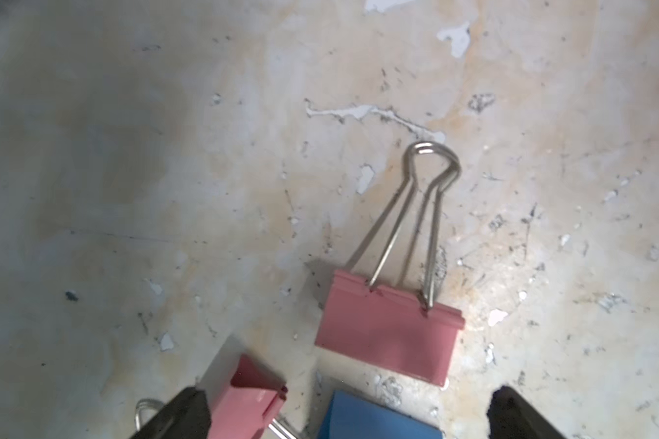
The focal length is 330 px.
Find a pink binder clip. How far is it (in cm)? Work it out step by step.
Location: (386, 328)
Edges: (378, 365), (447, 148)
Size in the image = √((447 − 378)² + (365 − 148)²) = 228 px
Real size ≈ 8.2 cm
Distance = focal length × real size ÷ size in the image = 330 × 8.2 ÷ 228 = 11.9 cm
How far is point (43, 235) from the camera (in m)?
0.142
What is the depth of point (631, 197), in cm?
12.6
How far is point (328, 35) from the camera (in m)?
0.125
